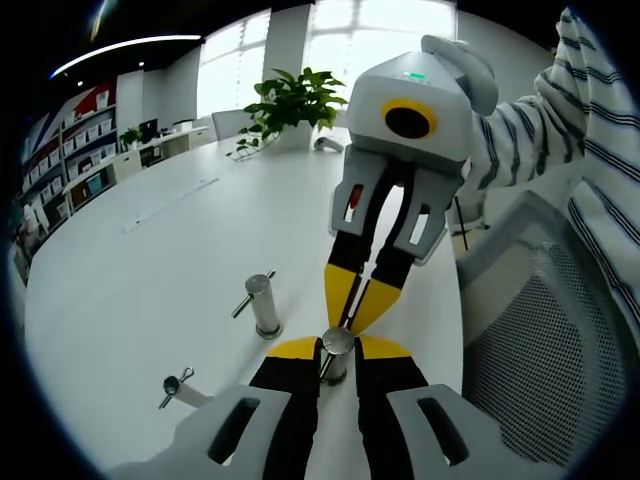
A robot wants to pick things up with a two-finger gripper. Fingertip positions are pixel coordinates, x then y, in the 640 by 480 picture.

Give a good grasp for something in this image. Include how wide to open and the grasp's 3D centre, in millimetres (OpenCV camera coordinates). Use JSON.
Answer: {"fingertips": [[236, 291], [279, 337]], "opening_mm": 61, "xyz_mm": [-65, 56, 160]}

